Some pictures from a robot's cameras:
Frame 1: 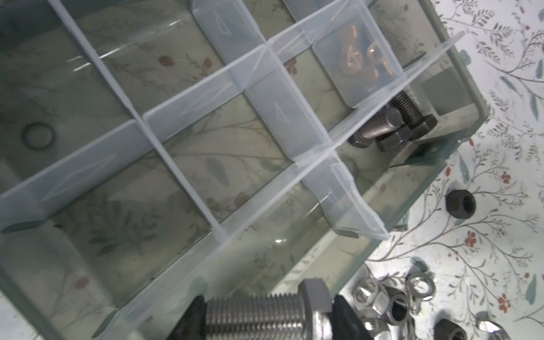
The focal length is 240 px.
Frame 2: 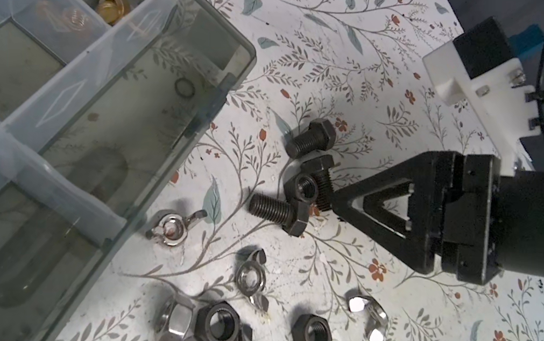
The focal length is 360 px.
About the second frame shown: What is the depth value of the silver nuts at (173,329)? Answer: 7.2 inches
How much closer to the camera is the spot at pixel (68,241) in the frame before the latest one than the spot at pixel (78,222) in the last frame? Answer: 1.9 inches
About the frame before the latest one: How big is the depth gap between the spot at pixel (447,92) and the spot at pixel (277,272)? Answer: 1.5 inches
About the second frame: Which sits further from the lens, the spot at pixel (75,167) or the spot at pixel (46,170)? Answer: The spot at pixel (75,167)
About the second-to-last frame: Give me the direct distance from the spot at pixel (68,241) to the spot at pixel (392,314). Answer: 9.1 inches
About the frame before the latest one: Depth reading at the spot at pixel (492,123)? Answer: 10.7 inches
